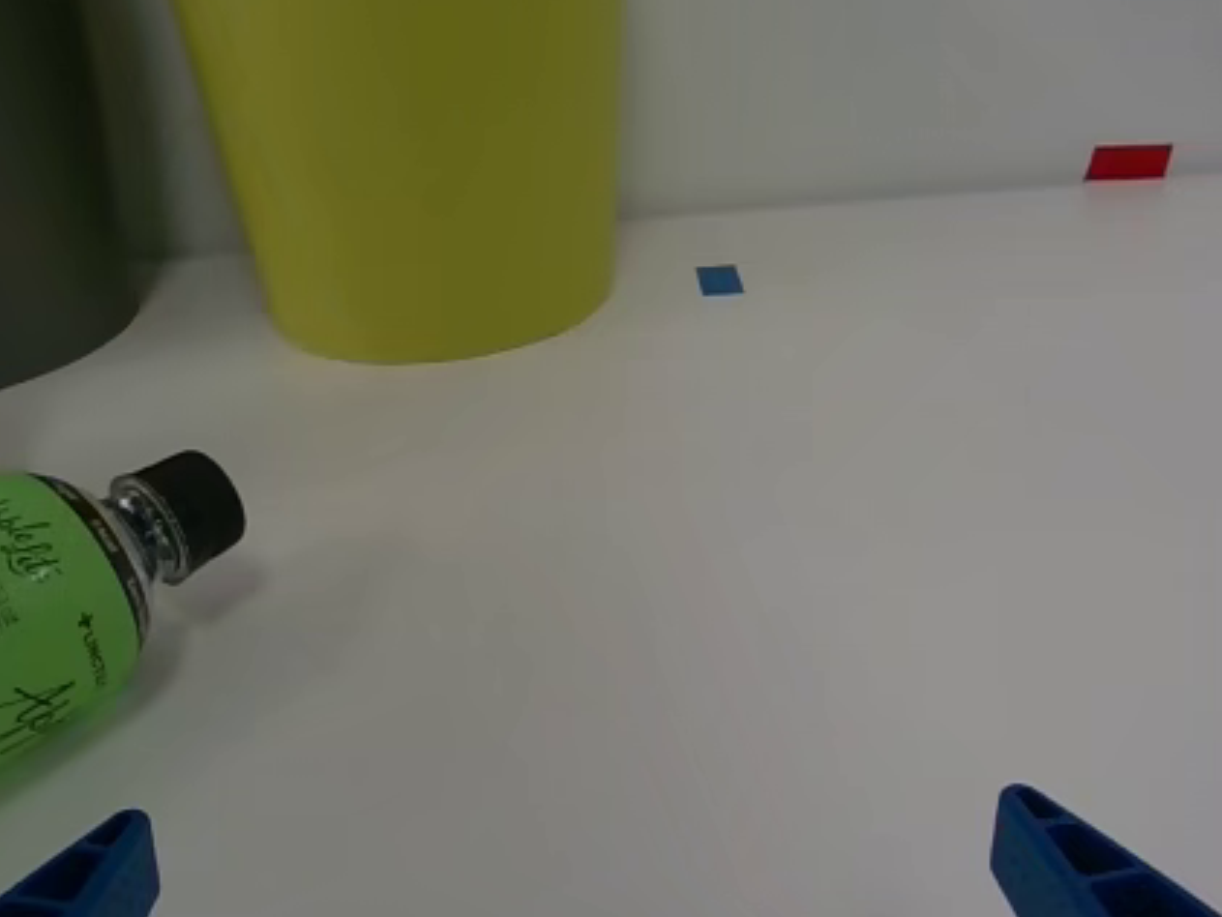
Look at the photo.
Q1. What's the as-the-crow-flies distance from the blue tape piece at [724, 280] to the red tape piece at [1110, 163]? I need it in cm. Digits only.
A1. 25.4

